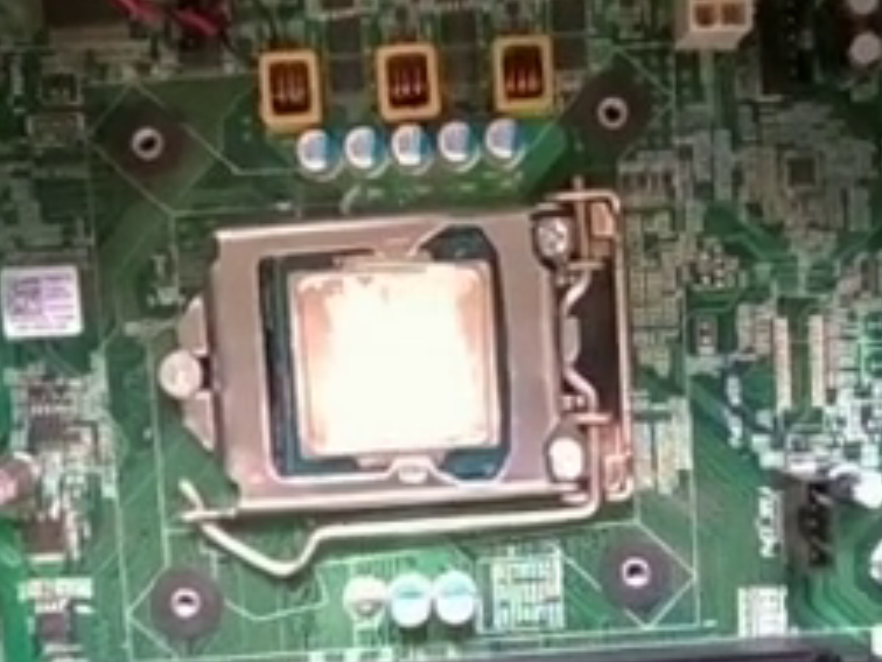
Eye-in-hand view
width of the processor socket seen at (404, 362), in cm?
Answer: Around 5.1 cm across.
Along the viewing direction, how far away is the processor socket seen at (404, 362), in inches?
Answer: Approximately 8.8 in.
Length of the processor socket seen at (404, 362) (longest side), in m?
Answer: 0.074 m end to end.
